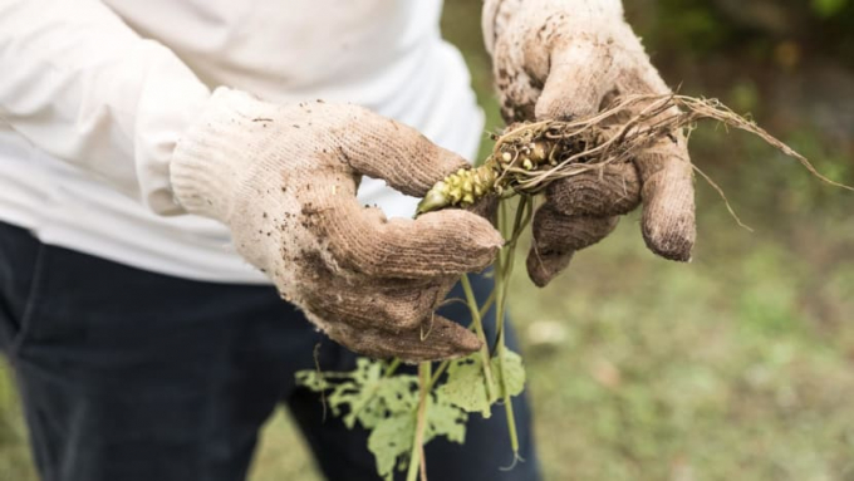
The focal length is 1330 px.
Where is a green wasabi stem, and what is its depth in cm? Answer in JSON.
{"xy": [486, 176], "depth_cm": 77.9}
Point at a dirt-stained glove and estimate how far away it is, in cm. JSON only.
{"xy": [327, 219], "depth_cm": 71.2}
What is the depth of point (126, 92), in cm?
76.8
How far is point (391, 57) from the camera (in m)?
0.913
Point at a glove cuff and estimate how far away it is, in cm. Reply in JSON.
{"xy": [219, 152], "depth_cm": 75.2}
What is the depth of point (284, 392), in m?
0.948
